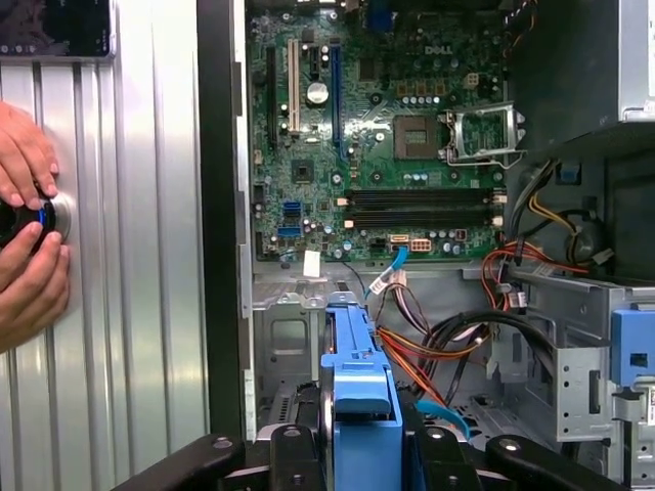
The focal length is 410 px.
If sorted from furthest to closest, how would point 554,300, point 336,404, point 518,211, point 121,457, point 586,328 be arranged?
point 121,457
point 518,211
point 554,300
point 586,328
point 336,404

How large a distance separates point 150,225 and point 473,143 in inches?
12.94

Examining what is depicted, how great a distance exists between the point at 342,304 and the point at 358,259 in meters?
0.15

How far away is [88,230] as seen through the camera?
15.99 inches

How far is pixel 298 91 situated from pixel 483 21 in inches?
7.49

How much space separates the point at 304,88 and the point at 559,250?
11.79 inches

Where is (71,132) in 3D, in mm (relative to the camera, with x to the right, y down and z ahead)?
(-257, -119, 402)

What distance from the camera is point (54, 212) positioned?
392mm

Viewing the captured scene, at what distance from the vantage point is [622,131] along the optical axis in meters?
0.28

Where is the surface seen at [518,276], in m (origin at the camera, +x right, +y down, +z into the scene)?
(0.170, 0.023, 0.359)

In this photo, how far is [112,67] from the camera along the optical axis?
40.0cm

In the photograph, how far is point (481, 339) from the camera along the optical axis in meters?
0.35

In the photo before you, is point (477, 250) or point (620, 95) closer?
point (620, 95)

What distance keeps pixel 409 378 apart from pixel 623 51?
316 mm

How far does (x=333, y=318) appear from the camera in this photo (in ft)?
0.73

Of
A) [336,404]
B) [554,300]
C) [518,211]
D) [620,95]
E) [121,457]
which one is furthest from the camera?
[121,457]

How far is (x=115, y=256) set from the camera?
40.8 cm

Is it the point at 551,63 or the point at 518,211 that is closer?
the point at 551,63

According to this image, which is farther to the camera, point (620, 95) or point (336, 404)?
point (620, 95)

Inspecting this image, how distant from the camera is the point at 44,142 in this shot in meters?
0.39

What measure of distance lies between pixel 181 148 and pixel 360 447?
36.2cm

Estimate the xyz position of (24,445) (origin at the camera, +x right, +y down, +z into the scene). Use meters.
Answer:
(-0.311, 0.200, 0.410)

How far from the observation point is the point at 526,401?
1.184 feet
